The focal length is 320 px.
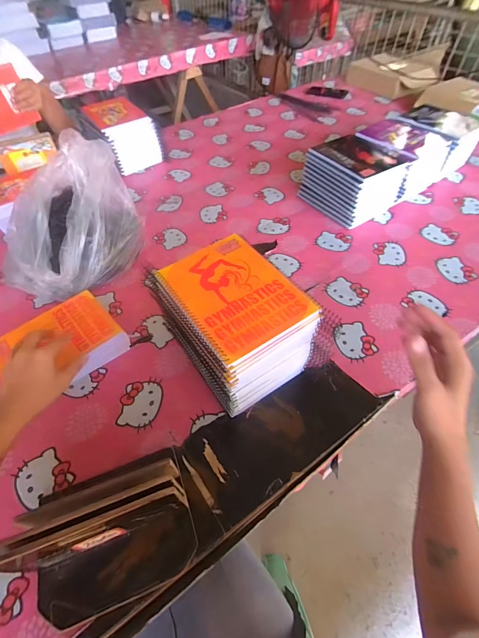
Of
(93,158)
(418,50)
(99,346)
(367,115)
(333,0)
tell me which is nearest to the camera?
(99,346)

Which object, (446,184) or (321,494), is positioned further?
(321,494)

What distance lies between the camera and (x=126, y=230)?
0.716 meters

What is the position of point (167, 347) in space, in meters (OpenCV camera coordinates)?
(-0.141, 0.056, 0.616)

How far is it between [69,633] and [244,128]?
1432 mm

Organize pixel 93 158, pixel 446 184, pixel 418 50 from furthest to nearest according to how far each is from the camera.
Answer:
pixel 418 50 > pixel 446 184 > pixel 93 158

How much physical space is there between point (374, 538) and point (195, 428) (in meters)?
1.110

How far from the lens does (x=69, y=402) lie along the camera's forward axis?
55.2cm

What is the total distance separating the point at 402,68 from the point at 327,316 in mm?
1557

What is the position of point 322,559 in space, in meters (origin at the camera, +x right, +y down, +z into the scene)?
(0.314, 0.904, 1.185)

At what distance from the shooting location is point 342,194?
0.812m

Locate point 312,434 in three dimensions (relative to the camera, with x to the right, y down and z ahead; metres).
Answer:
(0.117, 0.184, 0.505)

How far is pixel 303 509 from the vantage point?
1.278 meters

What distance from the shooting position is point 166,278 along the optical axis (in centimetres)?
47.1

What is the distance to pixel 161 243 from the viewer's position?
2.680ft

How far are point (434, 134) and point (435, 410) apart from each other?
0.871m

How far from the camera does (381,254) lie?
774 mm

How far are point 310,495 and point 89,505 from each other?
115.3 cm

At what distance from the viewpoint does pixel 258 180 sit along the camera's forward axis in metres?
0.995

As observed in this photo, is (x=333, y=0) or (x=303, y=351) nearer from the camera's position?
(x=303, y=351)

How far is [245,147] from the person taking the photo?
1143 mm

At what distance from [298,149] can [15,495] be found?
1185 mm

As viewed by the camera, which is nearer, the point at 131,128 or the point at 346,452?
the point at 131,128
